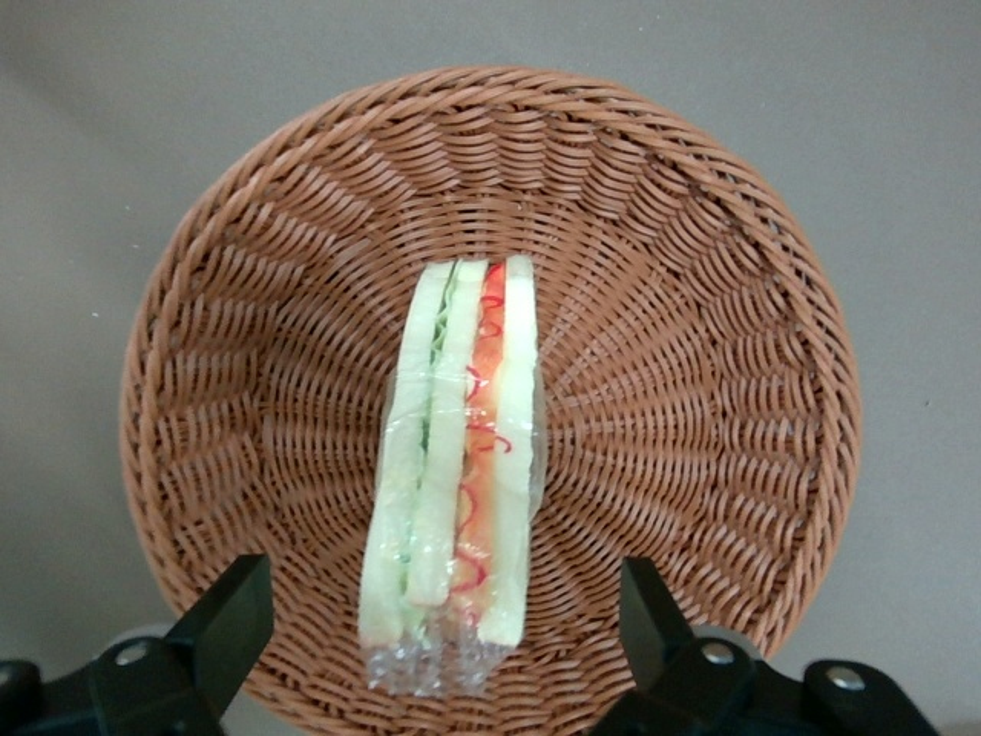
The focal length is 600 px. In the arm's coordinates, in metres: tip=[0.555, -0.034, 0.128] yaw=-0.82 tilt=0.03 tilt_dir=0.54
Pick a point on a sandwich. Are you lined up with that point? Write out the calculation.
Sandwich: pixel (459, 477)
Spot straight below the gripper: (452, 550)
Error right in the image ≈ 0.002 m
Error up in the image ≈ 0.016 m
Image right, in the arm's axes = (cos(yaw), sin(yaw)) = (cos(-0.82), sin(-0.82)) = (0.682, -0.731)
Image up, in the arm's axes = (-sin(yaw), cos(yaw)) = (0.731, 0.682)
Move = error right * image right + error up * image up = 0.002 * (0.682, -0.731) + 0.016 * (0.731, 0.682) = (0.013, 0.009) m
New position = tip + move = (0.555, -0.034) + (0.013, 0.009) = (0.568, -0.025) m
Length of the move = sqrt(0.013^2 + 0.009^2) = 0.016 m
Lined up (within 0.02 m)? 0.016 < 0.02, so yes
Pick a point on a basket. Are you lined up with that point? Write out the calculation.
Basket: pixel (690, 353)
Spot straight below the gripper: (452, 550)
Error right in the image ≈ 0.102 m
Error up in the image ≈ 0.047 m
Image right, in the arm's axes = (cos(yaw), sin(yaw)) = (cos(-0.82), sin(-0.82)) = (0.682, -0.731)
Image up, in the arm's axes = (-sin(yaw), cos(yaw)) = (0.731, 0.682)
Move = error right * image right + error up * image up = 0.102 * (0.682, -0.731) + 0.047 * (0.731, 0.682) = (0.104, -0.043) m
New position = tip + move = (0.555, -0.034) + (0.104, -0.043) = (0.659, -0.077) m
Length of the move = sqrt(0.104^2 + (-0.043)^2) = 0.113 m
Lined up (within 0.02 m)? 0.113 >= 0.02, so no
